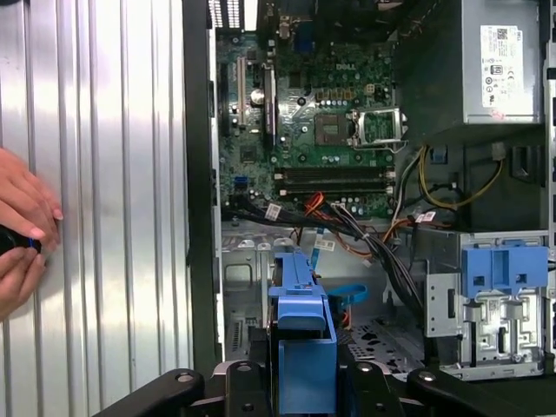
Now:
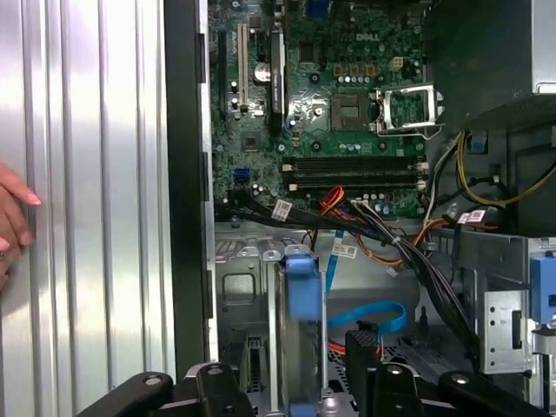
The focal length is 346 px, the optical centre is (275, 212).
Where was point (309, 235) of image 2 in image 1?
[296, 232]
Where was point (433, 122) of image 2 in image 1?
[398, 139]
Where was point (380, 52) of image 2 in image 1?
[356, 79]
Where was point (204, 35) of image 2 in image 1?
[213, 82]
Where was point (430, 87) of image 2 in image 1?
[396, 109]
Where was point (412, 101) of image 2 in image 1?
[383, 120]
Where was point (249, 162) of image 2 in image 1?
[247, 172]
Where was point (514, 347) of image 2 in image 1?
[449, 316]
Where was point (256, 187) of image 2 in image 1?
[253, 192]
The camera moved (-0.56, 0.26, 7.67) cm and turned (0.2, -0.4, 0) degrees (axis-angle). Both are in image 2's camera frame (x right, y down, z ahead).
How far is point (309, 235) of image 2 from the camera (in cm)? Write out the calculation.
Same point in image 1: (296, 232)
Lens distortion: small
With the camera's turn undone = (296, 232) rotated by (-0.2, 0.4, 0) degrees = (298, 233)
Parallax in x = 298 − 309 = -11 px
Pixels from centre = 298 − 275 = 23 px
Depth = (focal length × move right − pixels from centre × move ahead) ÷ parallax = (346 × (-0.56) − 23 × 7.67) ÷ (-11) = (-193.76 − 176.41) ÷ (-11) = -370.17 ÷ (-11) = 33.7 cm
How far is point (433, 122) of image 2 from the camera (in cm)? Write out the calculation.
Same point in image 1: (398, 139)
Lens distortion: small
With the camera's turn undone = (398, 139) rotated by (-0.2, 0.4, 0) degrees = (401, 140)
Parallax in x = 401 − 433 = -32 px
Pixels from centre = 401 − 275 = 126 px
Depth = (focal length × move right − pixels from centre × move ahead) ÷ parallax = (346 × (-0.56) − 126 × 7.67) ÷ (-32) = (-193.76 − 966.42) ÷ (-32) = -1160.18 ÷ (-32) = 36.3 cm
